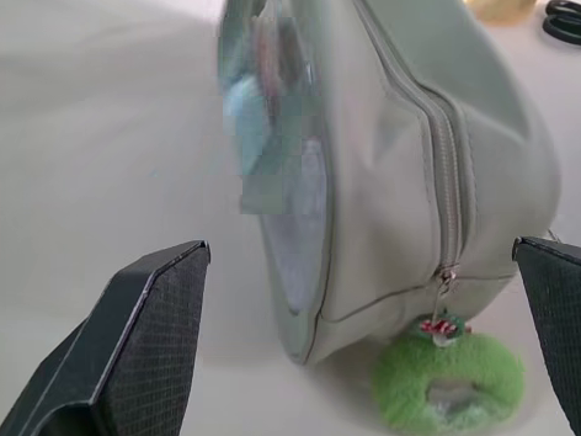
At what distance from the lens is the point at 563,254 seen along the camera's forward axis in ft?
0.277

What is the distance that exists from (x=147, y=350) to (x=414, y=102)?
0.118 m

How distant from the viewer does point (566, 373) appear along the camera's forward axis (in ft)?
0.262

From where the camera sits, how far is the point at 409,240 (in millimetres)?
148

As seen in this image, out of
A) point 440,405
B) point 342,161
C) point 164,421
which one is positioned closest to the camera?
point 164,421

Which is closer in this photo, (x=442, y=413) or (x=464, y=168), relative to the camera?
(x=464, y=168)

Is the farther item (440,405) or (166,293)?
(440,405)

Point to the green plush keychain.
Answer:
(448,386)

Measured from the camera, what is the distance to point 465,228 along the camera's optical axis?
0.493 ft

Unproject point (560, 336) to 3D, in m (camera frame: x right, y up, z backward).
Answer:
(0.048, -0.021, -0.082)

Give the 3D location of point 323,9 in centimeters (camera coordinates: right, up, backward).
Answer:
(1.1, 7.0, -16.6)

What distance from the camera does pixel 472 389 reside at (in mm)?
192

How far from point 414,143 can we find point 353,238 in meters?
0.035

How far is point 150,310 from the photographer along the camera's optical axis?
0.234ft

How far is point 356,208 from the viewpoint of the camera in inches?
5.69

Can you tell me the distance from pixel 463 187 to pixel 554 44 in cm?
37.1

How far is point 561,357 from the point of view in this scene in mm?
82
